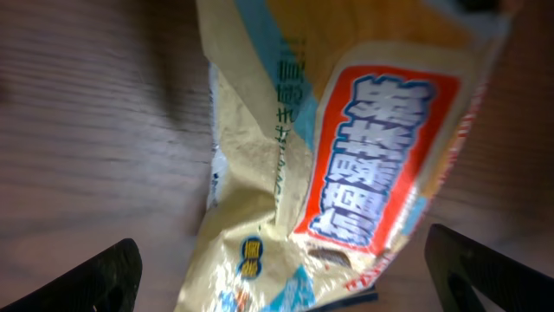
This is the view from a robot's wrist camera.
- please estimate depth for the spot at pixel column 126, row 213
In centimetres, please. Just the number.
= 14.7
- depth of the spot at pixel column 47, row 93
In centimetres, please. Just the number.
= 11.2
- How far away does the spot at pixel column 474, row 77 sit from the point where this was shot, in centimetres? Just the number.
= 9.1
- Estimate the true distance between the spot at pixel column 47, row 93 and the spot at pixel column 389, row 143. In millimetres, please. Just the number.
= 136
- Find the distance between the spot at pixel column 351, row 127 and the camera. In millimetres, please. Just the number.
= 99
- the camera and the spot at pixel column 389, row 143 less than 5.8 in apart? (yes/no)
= yes
